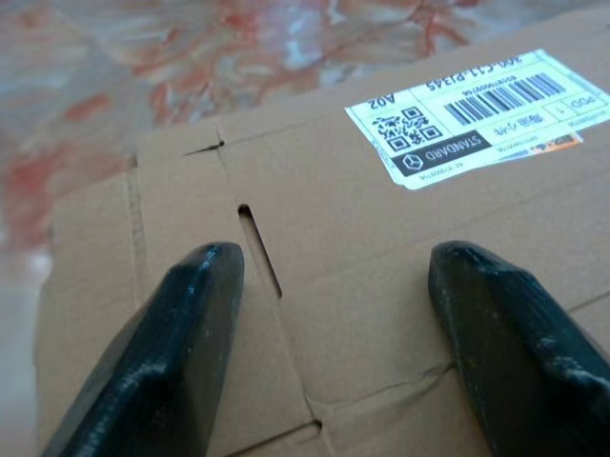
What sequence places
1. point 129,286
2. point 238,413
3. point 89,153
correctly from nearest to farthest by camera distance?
point 238,413 → point 129,286 → point 89,153

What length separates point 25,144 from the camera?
0.530 ft

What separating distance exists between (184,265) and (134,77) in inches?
5.80

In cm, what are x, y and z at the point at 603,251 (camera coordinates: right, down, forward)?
(8.2, 0.7, 10.5)

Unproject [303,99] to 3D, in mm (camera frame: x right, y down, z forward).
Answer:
(-1, -54, 162)

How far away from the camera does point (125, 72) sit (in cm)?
19.5

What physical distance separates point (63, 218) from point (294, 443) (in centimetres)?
10.5

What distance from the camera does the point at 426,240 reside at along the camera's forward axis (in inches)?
4.52

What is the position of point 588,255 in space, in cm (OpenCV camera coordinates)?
(7.8, 0.8, 10.5)

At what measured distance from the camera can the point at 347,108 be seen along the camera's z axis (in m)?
0.154

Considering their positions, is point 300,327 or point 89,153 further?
point 89,153

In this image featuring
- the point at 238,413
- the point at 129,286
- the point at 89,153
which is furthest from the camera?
the point at 89,153

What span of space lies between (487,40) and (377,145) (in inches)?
3.62

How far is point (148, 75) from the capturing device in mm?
191

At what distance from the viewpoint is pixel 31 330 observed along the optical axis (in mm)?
101

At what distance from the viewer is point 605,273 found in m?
0.101

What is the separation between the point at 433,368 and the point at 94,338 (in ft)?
0.290

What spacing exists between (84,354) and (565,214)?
14.2cm

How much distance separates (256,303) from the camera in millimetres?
105

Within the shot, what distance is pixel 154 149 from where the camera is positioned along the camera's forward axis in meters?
0.150

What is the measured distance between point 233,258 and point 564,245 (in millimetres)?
94

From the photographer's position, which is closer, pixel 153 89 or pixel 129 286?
pixel 129 286

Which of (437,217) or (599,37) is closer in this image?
(437,217)
